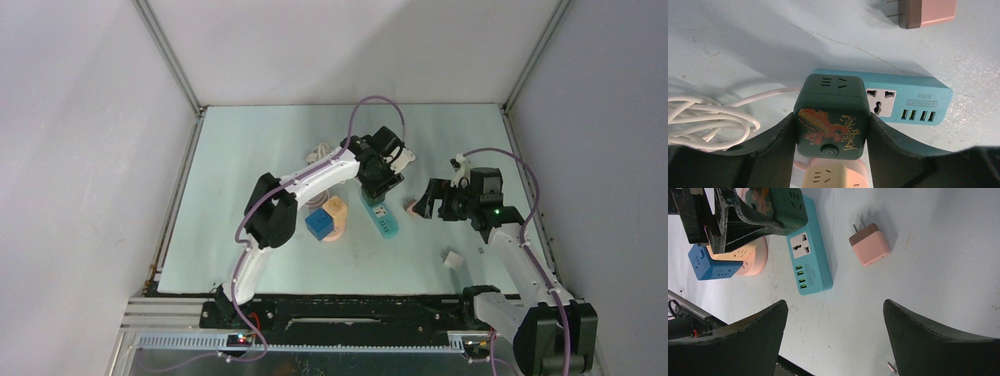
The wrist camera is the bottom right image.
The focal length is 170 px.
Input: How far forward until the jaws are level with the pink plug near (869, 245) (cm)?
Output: The pink plug near (869, 245): 9.5 cm.
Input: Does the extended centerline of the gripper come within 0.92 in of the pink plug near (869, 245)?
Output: No
